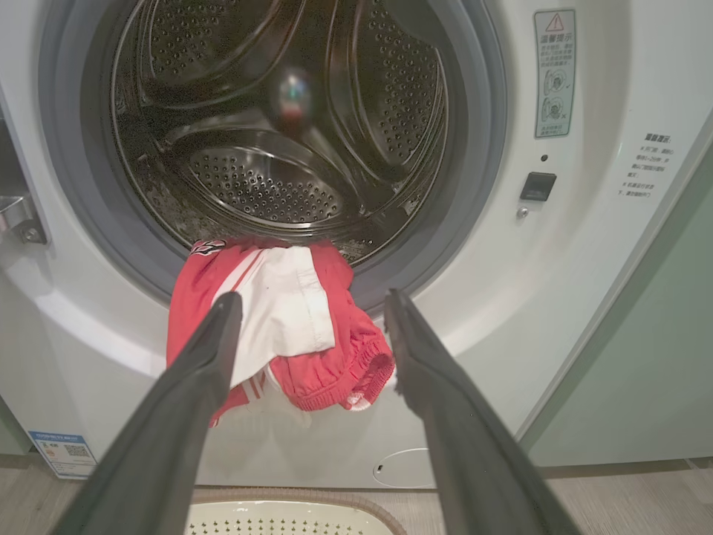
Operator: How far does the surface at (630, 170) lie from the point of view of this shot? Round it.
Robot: approx. 11 inches
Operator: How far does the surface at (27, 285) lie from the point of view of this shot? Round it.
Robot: approx. 12 inches
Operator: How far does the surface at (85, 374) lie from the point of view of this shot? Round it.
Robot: approx. 14 inches
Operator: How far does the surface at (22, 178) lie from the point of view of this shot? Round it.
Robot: approx. 10 inches
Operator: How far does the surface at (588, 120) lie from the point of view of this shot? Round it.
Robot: approx. 11 inches
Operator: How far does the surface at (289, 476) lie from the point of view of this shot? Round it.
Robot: approx. 20 inches
